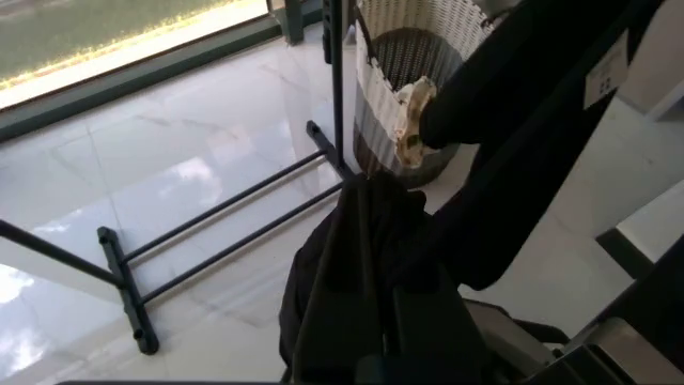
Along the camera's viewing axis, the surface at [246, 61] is 1.42 m out.
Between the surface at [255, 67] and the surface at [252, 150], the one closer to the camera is the surface at [252, 150].
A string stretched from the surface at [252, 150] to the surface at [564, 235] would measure 1.04 m.
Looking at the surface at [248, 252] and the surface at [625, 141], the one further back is the surface at [625, 141].
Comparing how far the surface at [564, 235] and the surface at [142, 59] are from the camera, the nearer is the surface at [564, 235].
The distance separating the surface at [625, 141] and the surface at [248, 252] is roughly 1.37 m.
